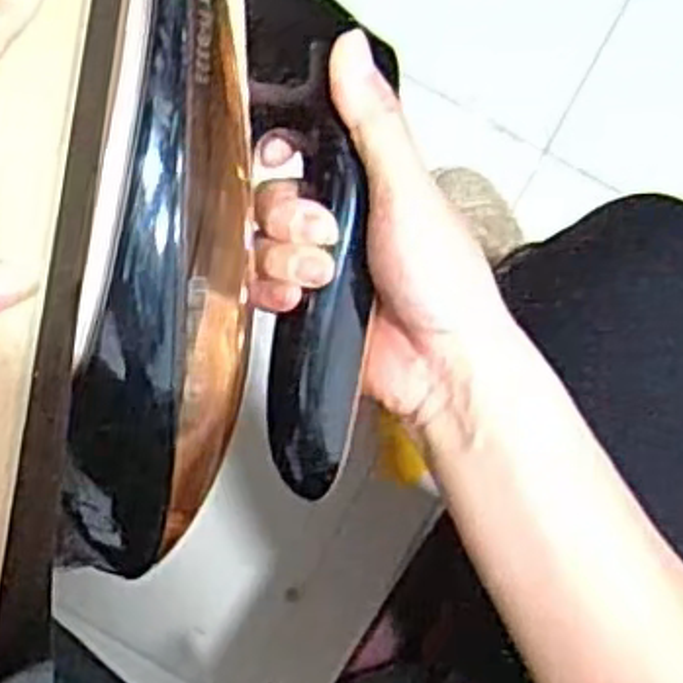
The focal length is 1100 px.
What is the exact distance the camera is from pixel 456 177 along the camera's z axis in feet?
3.327

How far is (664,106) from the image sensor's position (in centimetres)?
108.3

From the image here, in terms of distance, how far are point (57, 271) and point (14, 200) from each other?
2.5 centimetres

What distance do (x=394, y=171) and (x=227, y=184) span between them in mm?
72

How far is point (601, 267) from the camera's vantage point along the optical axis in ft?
1.992

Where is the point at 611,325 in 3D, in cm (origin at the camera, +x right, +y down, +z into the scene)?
(14.5, -0.9, 60.2)

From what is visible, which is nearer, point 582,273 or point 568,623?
point 568,623

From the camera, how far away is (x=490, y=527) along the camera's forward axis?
408 millimetres

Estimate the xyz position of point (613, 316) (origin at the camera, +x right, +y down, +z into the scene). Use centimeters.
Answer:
(14.6, -1.4, 60.3)

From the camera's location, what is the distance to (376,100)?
1.252 feet

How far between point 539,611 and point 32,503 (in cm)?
18.5

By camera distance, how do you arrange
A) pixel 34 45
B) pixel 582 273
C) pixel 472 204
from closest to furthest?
pixel 34 45, pixel 582 273, pixel 472 204

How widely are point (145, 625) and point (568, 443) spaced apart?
712 millimetres

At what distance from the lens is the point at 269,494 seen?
1.028 meters

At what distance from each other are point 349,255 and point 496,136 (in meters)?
0.705

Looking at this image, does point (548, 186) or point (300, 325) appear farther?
point (548, 186)

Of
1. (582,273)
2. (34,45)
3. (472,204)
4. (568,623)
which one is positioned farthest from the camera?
(472,204)

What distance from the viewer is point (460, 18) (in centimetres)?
108.9

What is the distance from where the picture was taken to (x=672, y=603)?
39.5 cm

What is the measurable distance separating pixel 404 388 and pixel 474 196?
62.7 centimetres

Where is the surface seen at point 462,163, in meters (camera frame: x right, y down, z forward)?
(0.119, -0.175, 1.076)

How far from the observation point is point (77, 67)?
12.75 inches

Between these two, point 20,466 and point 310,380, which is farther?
point 310,380
